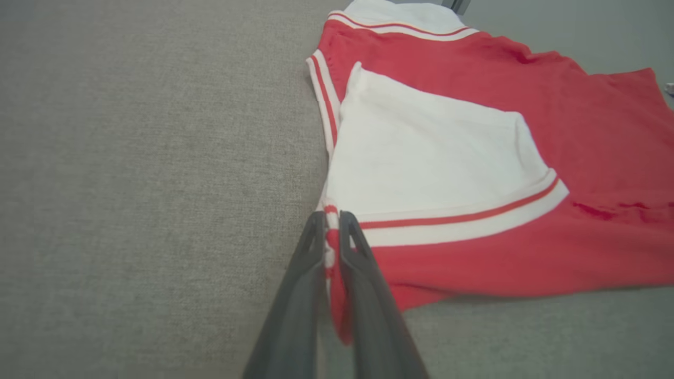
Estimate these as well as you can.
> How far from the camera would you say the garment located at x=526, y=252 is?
13.4 cm
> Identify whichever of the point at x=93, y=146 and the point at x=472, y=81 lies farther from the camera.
the point at x=472, y=81
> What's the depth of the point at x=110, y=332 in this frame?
9.4 cm
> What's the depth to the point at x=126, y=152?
12.9 cm
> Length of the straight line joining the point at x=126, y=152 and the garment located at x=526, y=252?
21.6 cm
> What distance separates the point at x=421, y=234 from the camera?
13.0 cm
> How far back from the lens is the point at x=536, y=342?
12.4 cm
